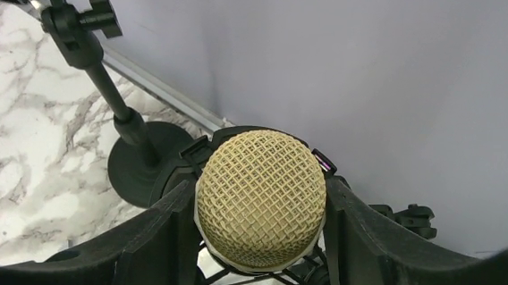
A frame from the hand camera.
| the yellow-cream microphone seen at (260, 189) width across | 2 inches. |
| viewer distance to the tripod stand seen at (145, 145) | 14 inches. |
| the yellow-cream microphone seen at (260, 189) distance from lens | 5 inches. |
